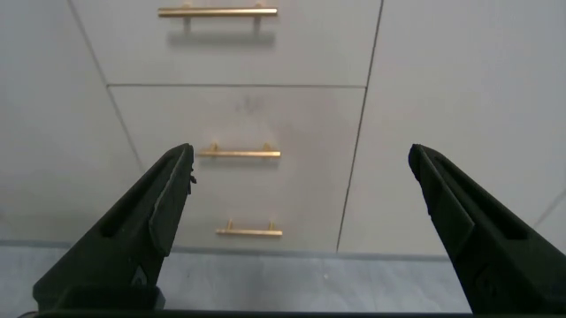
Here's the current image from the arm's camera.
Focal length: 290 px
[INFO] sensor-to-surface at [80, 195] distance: 67 cm
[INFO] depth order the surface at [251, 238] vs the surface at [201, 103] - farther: the surface at [251, 238]
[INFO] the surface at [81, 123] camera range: 51 cm
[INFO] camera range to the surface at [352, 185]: 62 cm
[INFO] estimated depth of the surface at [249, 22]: 40 cm
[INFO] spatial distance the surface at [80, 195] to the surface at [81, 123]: 24 cm
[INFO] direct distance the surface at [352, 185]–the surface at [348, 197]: 4 cm
